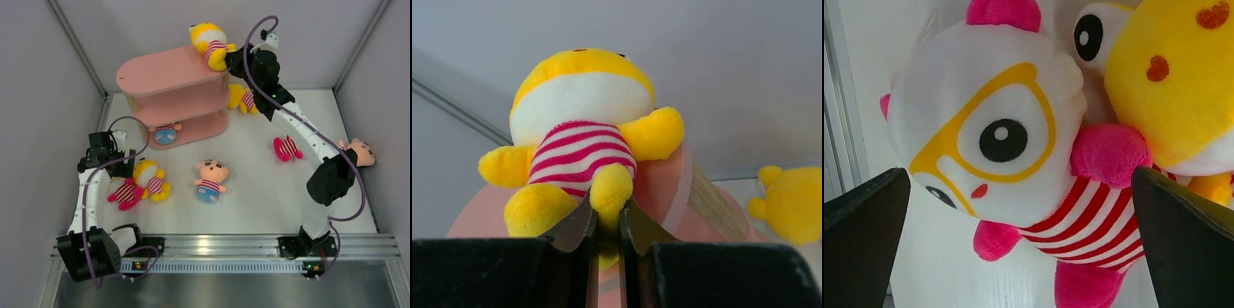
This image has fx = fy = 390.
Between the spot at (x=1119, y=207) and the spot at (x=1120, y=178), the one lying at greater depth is the spot at (x=1119, y=207).
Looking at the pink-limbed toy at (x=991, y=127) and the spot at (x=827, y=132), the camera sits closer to the pink-limbed toy at (x=991, y=127).
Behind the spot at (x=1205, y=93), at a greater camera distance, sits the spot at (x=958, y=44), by 27 millimetres.
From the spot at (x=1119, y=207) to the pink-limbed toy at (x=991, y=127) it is 81 millimetres.
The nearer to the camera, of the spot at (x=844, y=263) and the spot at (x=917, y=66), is the spot at (x=844, y=263).
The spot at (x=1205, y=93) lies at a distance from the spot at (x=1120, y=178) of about 49 millimetres.
